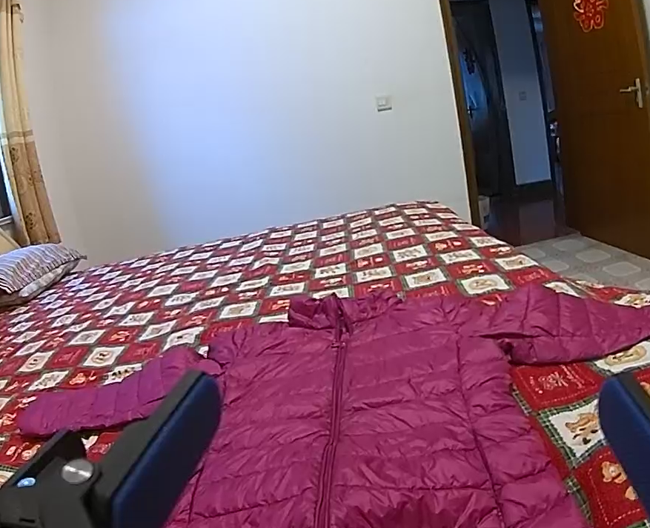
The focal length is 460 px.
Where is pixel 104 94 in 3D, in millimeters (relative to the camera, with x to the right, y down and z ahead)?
(-1259, -901, 2210)

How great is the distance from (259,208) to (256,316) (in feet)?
5.406

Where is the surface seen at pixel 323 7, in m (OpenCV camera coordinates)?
(-0.056, -1.359, 2.177)

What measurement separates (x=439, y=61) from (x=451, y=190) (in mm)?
730

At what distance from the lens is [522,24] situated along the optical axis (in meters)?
3.429

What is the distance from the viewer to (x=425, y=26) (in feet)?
7.278

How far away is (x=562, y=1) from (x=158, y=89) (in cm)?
233.1

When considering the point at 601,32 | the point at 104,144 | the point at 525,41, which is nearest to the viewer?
the point at 601,32

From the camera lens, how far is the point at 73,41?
2130 mm

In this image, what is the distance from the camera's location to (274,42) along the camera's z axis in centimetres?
221.4

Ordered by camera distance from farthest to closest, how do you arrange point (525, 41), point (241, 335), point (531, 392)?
point (525, 41)
point (241, 335)
point (531, 392)

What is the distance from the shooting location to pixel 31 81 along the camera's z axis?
6.595 ft

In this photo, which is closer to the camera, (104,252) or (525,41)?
(104,252)

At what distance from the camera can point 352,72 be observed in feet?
7.460

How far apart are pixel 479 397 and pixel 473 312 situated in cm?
19.3

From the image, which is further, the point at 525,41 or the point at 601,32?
the point at 525,41

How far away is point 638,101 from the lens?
172.5 cm

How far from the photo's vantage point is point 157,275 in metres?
1.311

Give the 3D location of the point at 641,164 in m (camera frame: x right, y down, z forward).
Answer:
(1.555, -0.493, 1.839)

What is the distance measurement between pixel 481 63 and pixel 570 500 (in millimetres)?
3941

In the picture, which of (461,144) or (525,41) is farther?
(525,41)

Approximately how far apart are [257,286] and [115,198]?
1.726 m

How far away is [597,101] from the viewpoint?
2.051 metres
